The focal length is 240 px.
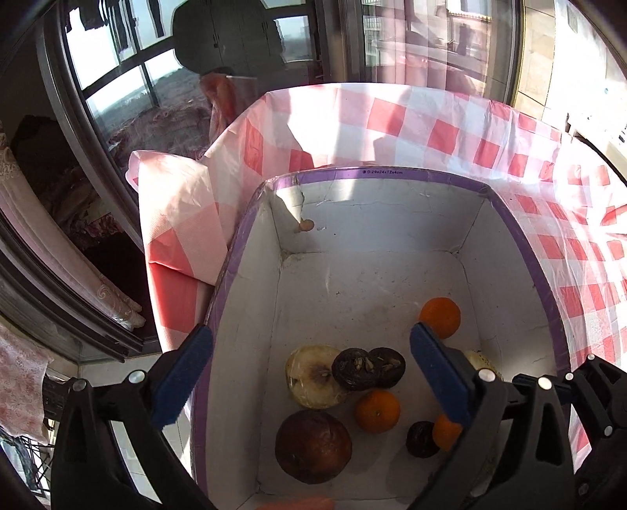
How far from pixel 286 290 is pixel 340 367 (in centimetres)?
12.5

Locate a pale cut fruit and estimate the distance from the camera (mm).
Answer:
[310,379], 192 mm

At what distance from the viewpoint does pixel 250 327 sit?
7.99 inches

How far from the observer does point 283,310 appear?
0.271 meters

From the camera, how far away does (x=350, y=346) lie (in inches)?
9.45

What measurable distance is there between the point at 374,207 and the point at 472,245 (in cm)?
13.3

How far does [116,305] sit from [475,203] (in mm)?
1329

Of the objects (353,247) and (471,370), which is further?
(353,247)

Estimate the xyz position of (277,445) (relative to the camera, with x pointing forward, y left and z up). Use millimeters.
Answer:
(147, 28, -147)

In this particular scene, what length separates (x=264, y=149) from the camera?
288 millimetres

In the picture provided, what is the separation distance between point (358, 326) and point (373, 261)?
0.086 meters

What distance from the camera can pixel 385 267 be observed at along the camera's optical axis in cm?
29.0

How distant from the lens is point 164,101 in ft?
4.441

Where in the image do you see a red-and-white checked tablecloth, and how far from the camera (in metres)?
(431, 130), 0.332 metres

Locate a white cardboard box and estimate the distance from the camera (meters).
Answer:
(392, 173), 0.223 meters

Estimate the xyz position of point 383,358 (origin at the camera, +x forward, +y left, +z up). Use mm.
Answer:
(207, -66, -94)

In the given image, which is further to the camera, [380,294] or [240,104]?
[240,104]

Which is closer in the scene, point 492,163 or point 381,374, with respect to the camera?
point 381,374

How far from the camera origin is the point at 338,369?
186mm

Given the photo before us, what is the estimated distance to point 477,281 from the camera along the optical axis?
0.240 metres
